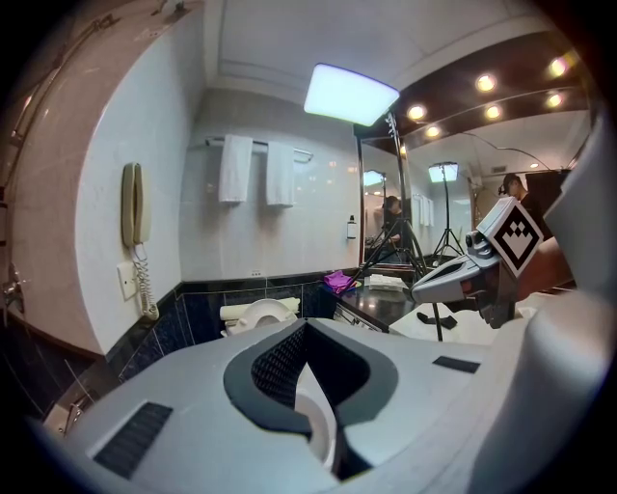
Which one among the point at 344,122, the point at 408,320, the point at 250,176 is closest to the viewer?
the point at 408,320

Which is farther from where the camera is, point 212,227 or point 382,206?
point 382,206

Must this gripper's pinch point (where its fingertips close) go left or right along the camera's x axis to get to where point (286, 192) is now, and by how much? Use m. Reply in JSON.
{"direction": "left", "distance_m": 0.103}

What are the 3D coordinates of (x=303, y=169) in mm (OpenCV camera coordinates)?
(-14, -480, 848)

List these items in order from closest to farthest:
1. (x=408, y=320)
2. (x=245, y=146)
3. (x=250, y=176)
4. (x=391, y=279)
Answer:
1. (x=408, y=320)
2. (x=245, y=146)
3. (x=250, y=176)
4. (x=391, y=279)

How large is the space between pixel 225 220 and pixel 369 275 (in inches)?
40.55

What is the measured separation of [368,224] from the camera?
3.589 feet

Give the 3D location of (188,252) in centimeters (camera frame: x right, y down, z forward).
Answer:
(-59.3, 3.1, 62.4)

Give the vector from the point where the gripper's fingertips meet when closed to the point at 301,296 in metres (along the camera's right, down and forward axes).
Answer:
(-0.035, 0.271, 0.794)

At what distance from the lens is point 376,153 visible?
3.617 feet

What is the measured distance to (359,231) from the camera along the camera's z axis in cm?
106.4

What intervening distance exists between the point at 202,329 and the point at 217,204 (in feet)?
2.316

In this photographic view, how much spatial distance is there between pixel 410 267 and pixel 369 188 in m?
0.684

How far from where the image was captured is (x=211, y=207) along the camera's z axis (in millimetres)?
657

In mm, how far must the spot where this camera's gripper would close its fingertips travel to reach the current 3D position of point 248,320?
608

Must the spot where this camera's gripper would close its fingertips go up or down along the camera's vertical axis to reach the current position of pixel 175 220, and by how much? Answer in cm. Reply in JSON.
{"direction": "up", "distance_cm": 17.8}

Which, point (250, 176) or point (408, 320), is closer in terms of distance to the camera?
point (408, 320)

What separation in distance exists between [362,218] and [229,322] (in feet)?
3.591

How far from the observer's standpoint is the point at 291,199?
28.44 inches

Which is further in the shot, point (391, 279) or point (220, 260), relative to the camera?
point (391, 279)

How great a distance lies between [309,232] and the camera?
896 mm

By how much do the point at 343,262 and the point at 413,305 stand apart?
20.72 inches

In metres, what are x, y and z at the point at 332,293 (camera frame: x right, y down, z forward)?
(0.157, 0.282, 0.830)

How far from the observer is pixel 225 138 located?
583 millimetres

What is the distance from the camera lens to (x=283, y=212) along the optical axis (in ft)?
2.684

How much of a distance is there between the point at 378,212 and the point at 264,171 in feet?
3.068

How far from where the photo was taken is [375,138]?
0.960 meters
